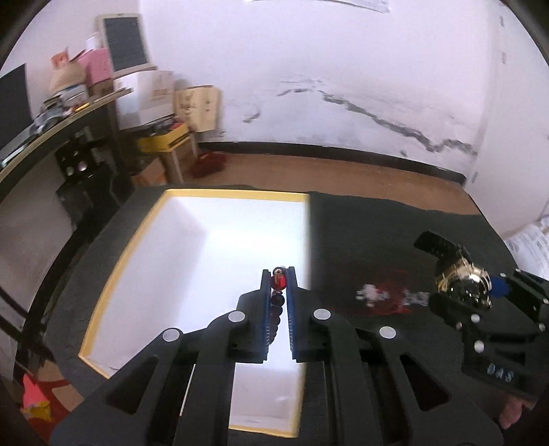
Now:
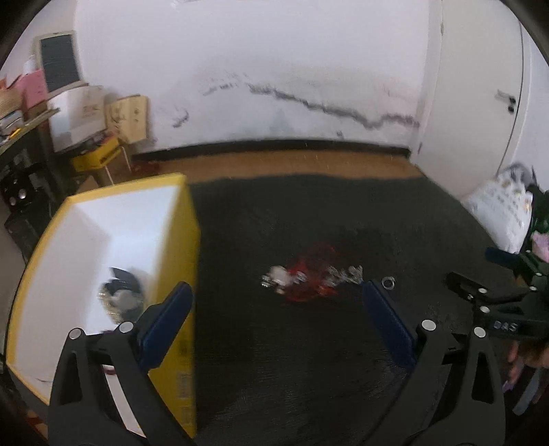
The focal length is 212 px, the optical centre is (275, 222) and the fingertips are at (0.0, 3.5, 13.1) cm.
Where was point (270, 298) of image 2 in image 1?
[361, 310]
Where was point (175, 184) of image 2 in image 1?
[302, 201]
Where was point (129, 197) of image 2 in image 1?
[239, 202]
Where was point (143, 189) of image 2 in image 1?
[260, 199]
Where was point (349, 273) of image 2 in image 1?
[419, 296]
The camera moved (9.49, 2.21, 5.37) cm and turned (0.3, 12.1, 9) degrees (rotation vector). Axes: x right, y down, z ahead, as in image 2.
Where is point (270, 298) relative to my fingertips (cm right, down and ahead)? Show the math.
Same point in image 1: (361, 310)
Lens distortion: too large to triangulate
Estimated depth ~ 25.3 cm
Right of the camera ~ -0.6 cm
Down from the camera ~ 9.5 cm
Offset = (right, down, depth) - fingertips = (-0.6, 9.5, 25.3) - (0.0, 3.5, 13.1) = (-0.6, 6.0, 12.2) cm
Between the fingers? no
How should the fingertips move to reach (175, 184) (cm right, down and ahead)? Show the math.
Same point in image 1: (302, 201)
Lens distortion: too large to triangulate
Estimated depth ~ 25.9 cm
Right of the camera ~ -13.4 cm
Down from the camera ~ -5.2 cm
Offset = (right, down, depth) - fingertips = (-13.4, -5.2, 25.9) - (0.0, 3.5, 13.1) = (-13.4, -8.7, 12.8) cm
Between the fingers? no
